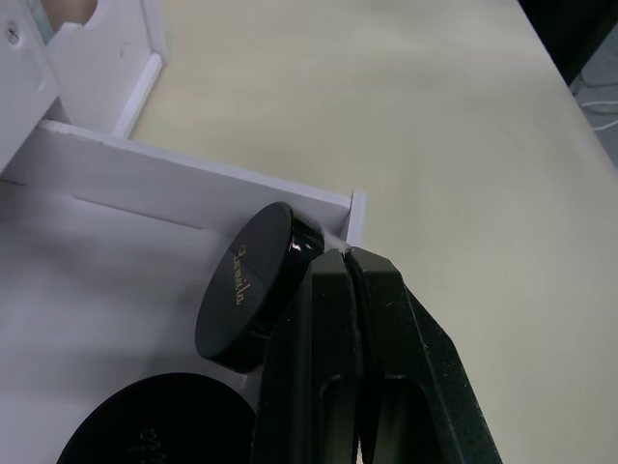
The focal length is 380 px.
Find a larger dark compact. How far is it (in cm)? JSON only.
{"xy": [144, 426], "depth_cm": 9.9}
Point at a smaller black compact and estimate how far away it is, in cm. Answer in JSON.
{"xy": [253, 286], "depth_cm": 10.5}
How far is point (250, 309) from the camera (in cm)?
9.9
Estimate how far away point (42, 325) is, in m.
0.15
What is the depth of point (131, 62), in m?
0.21
